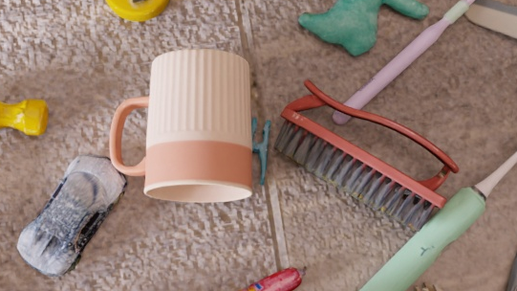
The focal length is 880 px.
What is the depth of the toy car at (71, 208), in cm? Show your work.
Opposite edges: (110, 160), (34, 268)
Physical size across the line of sight ≈ 10.4 cm
Size in the image = √((110 - 34)² + (268 - 160)²) = 132 px
Depth = focal length · physical size / size in the image = 880 · 10.4 / 132 = 69.3 cm
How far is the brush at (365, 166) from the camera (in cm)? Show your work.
Opposite edges: (282, 109), (445, 199)
Physical size across the line of sight ≈ 14.9 cm
Size in the image = √((445 - 282)² + (199 - 109)²) = 186 px
Depth = focal length · physical size / size in the image = 880 · 14.9 / 186 = 70.5 cm
